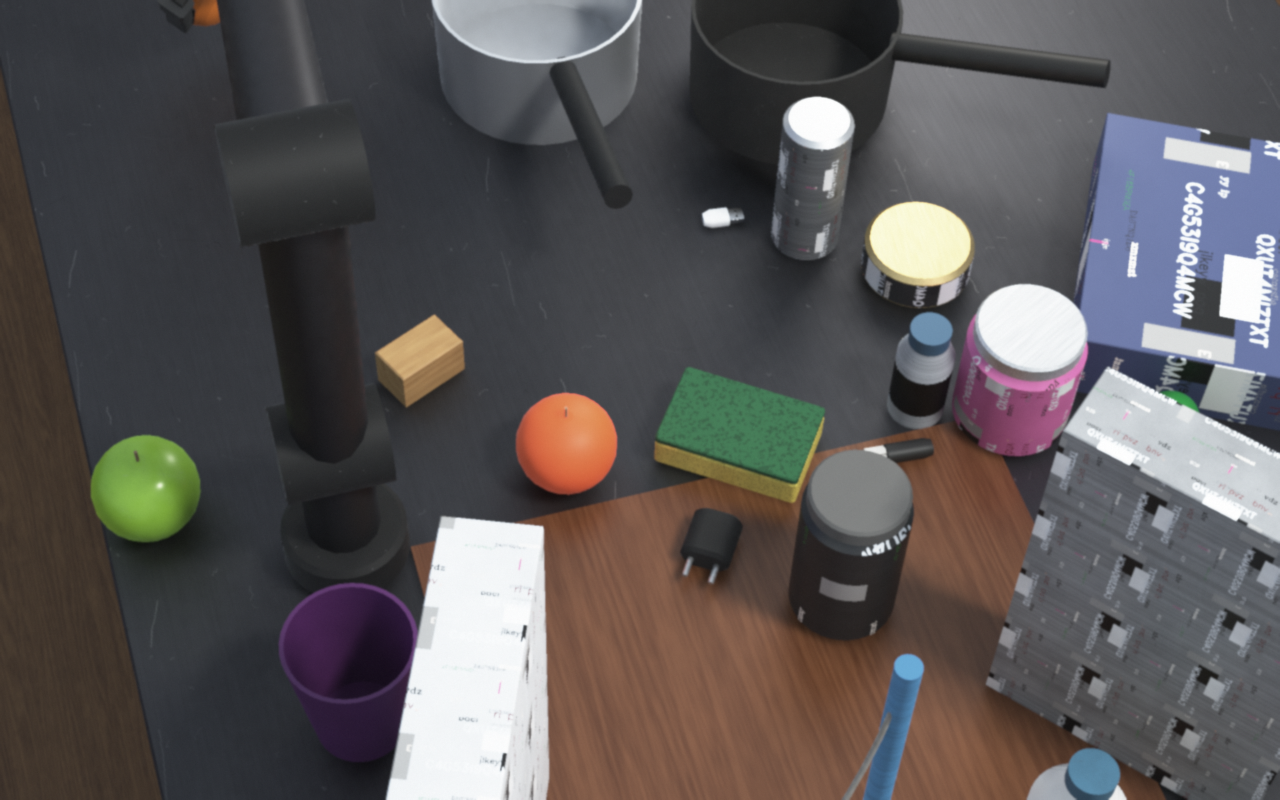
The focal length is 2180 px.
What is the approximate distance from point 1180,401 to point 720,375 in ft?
1.108

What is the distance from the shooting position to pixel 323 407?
1343 mm

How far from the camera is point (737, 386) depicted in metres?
1.597

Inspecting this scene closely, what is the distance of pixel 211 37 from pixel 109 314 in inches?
11.98

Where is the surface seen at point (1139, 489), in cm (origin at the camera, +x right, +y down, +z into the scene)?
(28.5, 5.1, 124.6)

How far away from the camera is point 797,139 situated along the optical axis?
5.282 feet

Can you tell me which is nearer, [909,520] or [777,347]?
[909,520]

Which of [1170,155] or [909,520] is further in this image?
[1170,155]

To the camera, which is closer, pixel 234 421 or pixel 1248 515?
pixel 1248 515

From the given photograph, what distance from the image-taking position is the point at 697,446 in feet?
5.132

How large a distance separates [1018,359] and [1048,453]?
11.4 cm

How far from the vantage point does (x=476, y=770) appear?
3.634 ft

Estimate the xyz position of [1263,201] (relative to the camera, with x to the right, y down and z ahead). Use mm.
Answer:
(480, -153, 1678)

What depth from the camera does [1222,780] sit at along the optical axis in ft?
4.592

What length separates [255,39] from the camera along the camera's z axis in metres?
1.235

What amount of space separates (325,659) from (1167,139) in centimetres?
77.7

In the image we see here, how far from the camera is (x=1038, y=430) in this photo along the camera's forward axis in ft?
5.159

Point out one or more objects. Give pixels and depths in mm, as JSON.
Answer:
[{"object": "plug", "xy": [711, 541], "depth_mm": 1525}, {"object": "block", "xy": [420, 360], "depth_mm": 1601}]
